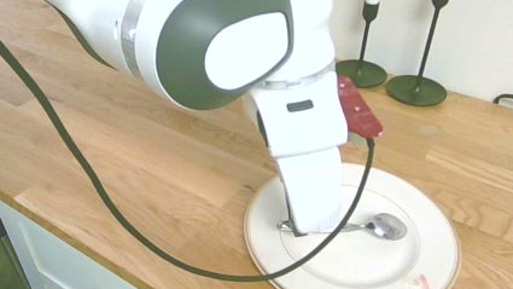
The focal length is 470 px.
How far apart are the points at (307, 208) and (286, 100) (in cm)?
9.1
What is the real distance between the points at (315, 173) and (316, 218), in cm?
4.3
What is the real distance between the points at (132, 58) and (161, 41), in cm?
4.5
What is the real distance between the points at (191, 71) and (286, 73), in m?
0.105
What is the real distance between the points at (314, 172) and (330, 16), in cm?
12.4
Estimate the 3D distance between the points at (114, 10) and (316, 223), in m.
0.233
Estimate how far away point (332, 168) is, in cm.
38.0
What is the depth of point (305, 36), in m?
0.368
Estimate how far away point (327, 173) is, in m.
0.381
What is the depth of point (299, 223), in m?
0.402
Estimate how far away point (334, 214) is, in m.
0.400
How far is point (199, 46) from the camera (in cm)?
29.7
